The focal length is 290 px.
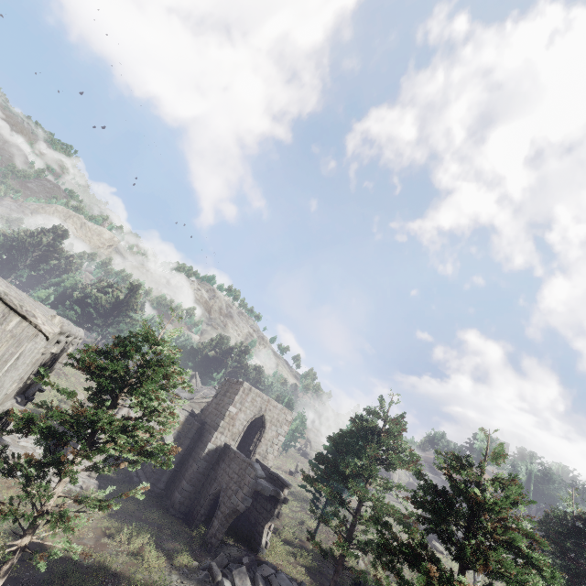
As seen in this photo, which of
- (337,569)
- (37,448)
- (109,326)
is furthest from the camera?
(109,326)

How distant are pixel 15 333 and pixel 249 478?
14.9 m

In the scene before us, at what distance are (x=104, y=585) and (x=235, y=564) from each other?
20.8 ft

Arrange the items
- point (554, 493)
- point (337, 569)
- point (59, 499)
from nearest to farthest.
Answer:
point (337, 569)
point (59, 499)
point (554, 493)

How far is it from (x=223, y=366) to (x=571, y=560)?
5285cm

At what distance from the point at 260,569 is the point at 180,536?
5.63m

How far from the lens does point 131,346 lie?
11.6 metres

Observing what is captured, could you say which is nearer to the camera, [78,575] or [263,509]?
[78,575]

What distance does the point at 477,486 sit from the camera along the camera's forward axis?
8.84 meters

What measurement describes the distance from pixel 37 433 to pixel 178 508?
50.4 ft

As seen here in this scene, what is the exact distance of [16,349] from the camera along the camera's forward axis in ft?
26.6

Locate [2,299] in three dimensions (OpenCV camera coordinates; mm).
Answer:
(-8085, 191, 8148)

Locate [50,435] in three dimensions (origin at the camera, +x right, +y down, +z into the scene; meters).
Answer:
(-7.88, 4.63, 9.53)

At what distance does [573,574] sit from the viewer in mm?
11656

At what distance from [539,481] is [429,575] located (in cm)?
7815

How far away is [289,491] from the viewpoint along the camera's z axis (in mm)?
35406

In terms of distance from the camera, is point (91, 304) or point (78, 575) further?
point (91, 304)

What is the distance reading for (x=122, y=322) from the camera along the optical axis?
151ft

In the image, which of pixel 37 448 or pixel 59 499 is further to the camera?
pixel 37 448

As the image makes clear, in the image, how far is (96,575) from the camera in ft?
39.2

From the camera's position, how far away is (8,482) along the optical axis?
53.9 ft

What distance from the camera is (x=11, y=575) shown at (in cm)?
1067

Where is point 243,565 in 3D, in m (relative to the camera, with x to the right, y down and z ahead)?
(-2.58, 14.08, 15.15)
